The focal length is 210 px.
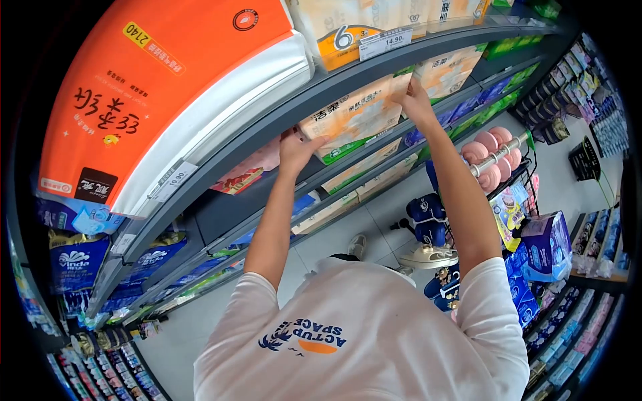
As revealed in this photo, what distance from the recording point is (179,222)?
26.09 inches

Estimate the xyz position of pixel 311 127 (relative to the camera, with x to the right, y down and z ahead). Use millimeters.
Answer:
(-20, -147, 365)

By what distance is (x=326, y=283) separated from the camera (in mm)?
382

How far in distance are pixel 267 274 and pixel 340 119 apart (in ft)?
1.100

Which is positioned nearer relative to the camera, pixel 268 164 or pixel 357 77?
pixel 357 77

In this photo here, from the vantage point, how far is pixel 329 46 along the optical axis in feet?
0.646

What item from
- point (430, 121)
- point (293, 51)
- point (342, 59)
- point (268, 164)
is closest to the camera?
point (293, 51)

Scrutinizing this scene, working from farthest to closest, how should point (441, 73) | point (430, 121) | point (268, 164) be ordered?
1. point (268, 164)
2. point (441, 73)
3. point (430, 121)

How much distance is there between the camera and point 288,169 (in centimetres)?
38.0

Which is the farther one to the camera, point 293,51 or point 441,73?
point 441,73

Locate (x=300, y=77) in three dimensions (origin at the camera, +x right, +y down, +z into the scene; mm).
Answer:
(-29, -169, 232)

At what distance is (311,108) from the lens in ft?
0.850

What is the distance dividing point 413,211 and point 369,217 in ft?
2.403

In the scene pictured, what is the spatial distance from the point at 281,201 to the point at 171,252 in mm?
603

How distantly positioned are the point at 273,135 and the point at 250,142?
1.44 inches

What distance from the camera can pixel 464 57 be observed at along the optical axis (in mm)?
324

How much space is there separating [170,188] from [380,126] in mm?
509

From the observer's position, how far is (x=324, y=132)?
40.5 cm

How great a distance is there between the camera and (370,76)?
24.7cm

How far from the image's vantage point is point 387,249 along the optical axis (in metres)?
1.392

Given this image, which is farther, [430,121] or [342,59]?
[430,121]

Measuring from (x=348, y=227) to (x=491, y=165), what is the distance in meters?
1.110

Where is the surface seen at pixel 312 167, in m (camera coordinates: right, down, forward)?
(-0.034, -0.132, 0.693)
